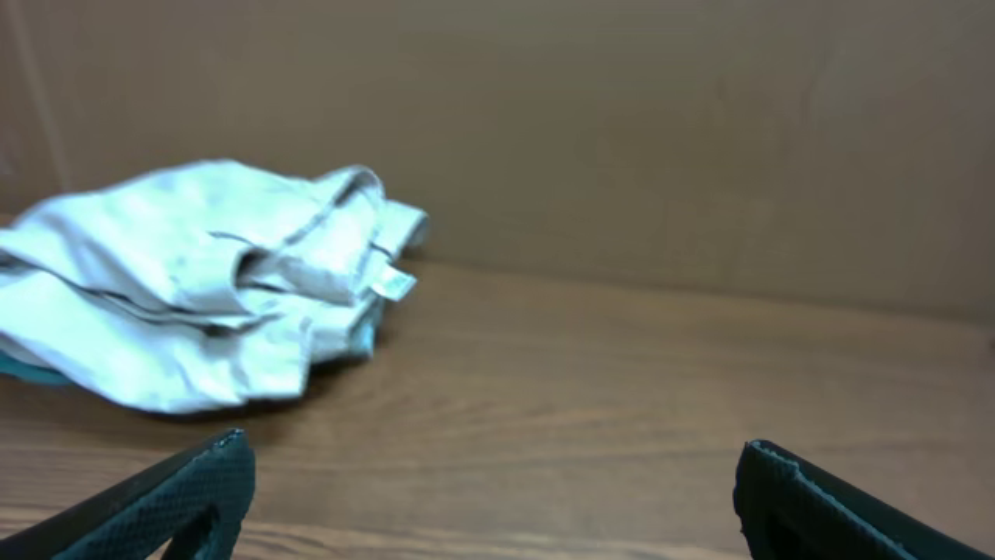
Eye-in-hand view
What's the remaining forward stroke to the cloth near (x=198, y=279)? Around 21.9 centimetres.
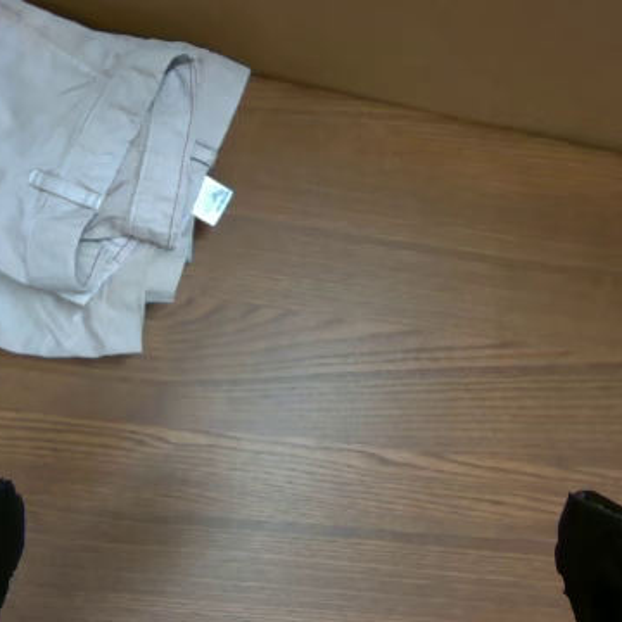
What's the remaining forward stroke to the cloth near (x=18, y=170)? Around 35.5 centimetres.
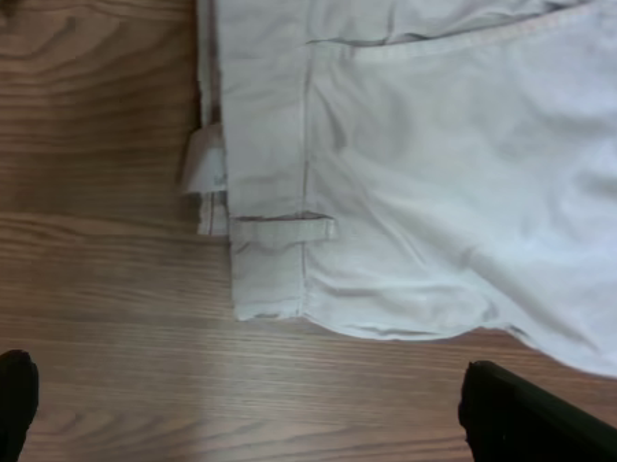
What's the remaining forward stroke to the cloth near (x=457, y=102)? Around 20.7 centimetres.
